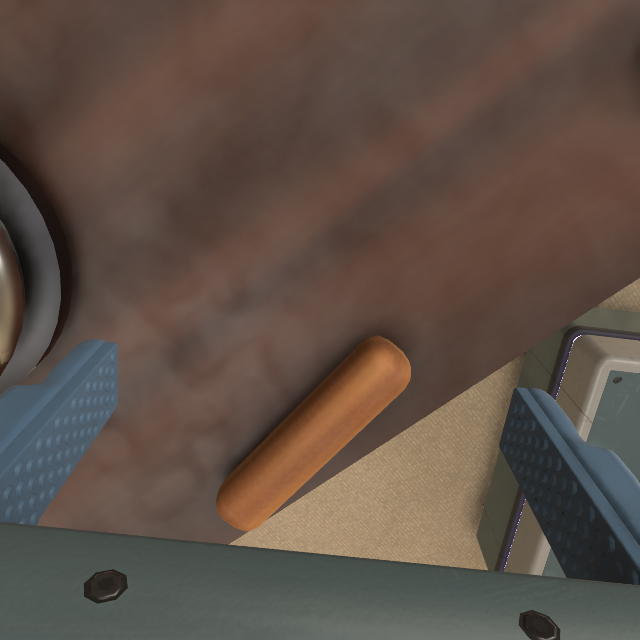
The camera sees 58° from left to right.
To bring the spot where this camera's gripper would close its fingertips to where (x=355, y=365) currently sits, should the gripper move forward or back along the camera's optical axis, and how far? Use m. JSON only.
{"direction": "forward", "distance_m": 0.044}

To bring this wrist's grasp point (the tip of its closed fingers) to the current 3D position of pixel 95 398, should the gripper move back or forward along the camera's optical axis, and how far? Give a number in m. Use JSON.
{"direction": "back", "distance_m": 0.020}

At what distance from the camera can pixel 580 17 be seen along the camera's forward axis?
7.16 inches

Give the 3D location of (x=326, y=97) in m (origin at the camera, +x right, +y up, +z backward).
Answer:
(0.002, 0.074, -0.191)

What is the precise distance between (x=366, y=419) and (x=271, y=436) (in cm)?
4.0

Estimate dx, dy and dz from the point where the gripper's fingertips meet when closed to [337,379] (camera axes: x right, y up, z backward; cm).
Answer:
(0.8, 0.0, -4.8)

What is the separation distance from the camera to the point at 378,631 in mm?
64

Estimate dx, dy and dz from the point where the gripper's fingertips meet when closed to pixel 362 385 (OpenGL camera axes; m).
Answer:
(0.017, -0.002, -0.042)

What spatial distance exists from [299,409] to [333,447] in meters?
0.02

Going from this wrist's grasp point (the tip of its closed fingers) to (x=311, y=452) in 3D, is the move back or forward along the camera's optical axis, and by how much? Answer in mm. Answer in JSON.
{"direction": "forward", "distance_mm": 52}

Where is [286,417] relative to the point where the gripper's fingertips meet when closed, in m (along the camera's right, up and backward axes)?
(-0.012, -0.018, -0.067)

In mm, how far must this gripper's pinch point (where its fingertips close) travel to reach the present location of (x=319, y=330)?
61

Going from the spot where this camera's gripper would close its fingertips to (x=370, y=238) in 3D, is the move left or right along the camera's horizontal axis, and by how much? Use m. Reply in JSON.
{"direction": "right", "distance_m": 0.020}

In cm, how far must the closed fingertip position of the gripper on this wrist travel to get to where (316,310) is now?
6.1

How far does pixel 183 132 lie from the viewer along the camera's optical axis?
19.5 cm

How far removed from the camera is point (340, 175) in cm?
20.0

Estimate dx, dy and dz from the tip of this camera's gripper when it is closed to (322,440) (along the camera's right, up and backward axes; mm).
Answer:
(2, -23, -50)

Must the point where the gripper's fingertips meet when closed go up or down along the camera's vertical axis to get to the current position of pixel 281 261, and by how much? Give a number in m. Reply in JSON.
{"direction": "up", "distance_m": 0.043}

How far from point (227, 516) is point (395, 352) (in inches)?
3.70

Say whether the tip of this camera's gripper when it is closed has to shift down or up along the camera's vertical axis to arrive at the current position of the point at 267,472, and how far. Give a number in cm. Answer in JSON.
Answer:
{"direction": "down", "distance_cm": 3.7}
